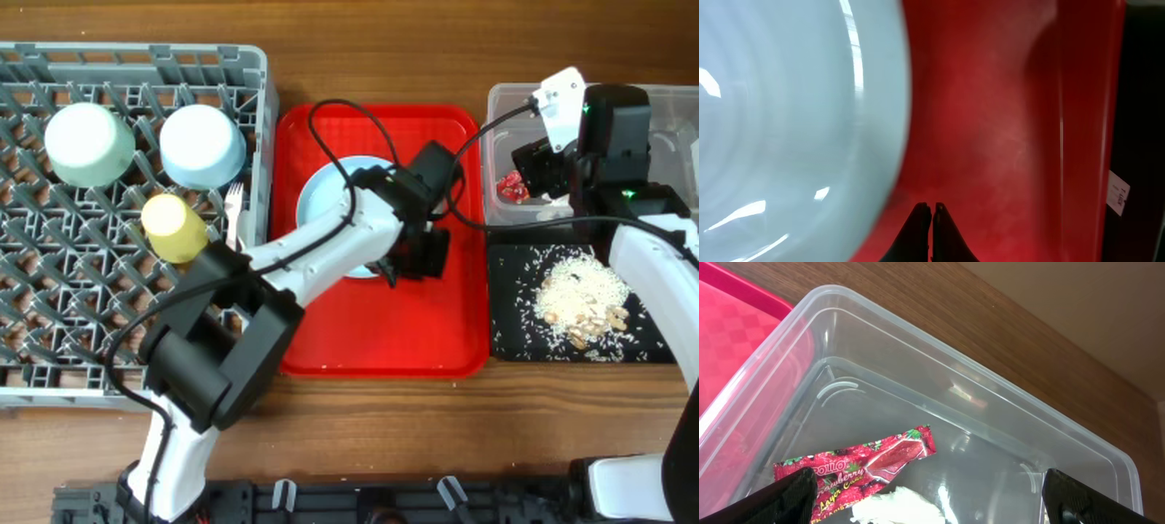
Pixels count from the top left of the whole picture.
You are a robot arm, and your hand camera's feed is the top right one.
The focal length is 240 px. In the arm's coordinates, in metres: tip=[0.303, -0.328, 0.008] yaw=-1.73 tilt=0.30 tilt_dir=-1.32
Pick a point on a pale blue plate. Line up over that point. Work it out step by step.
Pale blue plate: pixel (785, 124)
Where the gripper would land: (921, 193)
Offset right in the picture ~ -0.052 m
Offset up in the picture ~ 0.035 m
Picture right, in the arm's axes = (cos(yaw), sin(yaw)) = (cos(-1.73), sin(-1.73)) = (-0.159, -0.987)
Picture up, in the arm's axes = (-sin(yaw), cos(yaw)) = (0.987, -0.159)
Move = offset right * picture right + offset up * picture up = -0.052 * (-0.159, -0.987) + 0.035 * (0.987, -0.159) = (0.043, 0.046) m
Goal = tip + move = (0.303, -0.328) + (0.043, 0.046) = (0.346, -0.282) m
Length of the move = sqrt(0.043**2 + 0.046**2) = 0.063 m
Lined up before the move (within 0.02 m)? 0.063 >= 0.02, so no
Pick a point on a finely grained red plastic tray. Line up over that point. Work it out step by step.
Finely grained red plastic tray: pixel (991, 124)
Where the gripper would land: (921, 193)
Offset right in the picture ~ 0.031 m
Offset up in the picture ~ 0.031 m
Picture right, in the arm's axes = (cos(yaw), sin(yaw)) = (cos(-1.73), sin(-1.73)) = (-0.159, -0.987)
Picture up, in the arm's axes = (-sin(yaw), cos(yaw)) = (0.987, -0.159)
Move = offset right * picture right + offset up * picture up = 0.031 * (-0.159, -0.987) + 0.031 * (0.987, -0.159) = (0.026, -0.036) m
Goal = tip + move = (0.303, -0.328) + (0.026, -0.036) = (0.329, -0.364) m
Length of the move = sqrt(0.026**2 + (-0.036)**2) = 0.044 m
Lined up before the move (within 0.02 m)? 0.044 >= 0.02, so no
